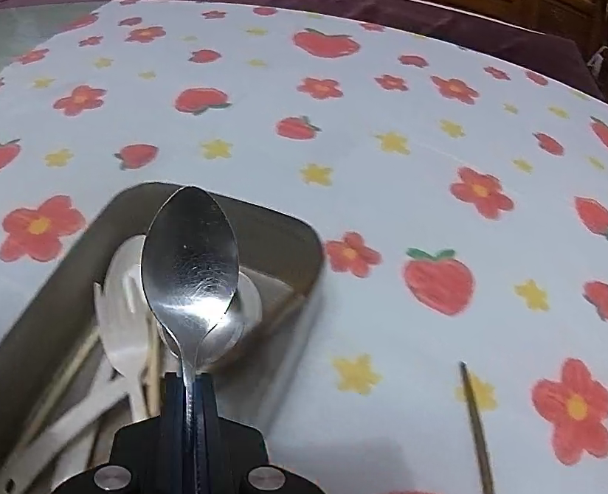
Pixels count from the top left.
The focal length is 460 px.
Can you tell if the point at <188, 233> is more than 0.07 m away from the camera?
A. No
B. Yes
B
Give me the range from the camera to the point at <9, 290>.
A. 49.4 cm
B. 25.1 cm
B
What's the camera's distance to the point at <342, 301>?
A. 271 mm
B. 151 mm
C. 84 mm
A
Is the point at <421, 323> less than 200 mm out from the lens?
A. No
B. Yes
A
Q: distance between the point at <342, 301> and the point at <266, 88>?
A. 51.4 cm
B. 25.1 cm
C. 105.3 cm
B
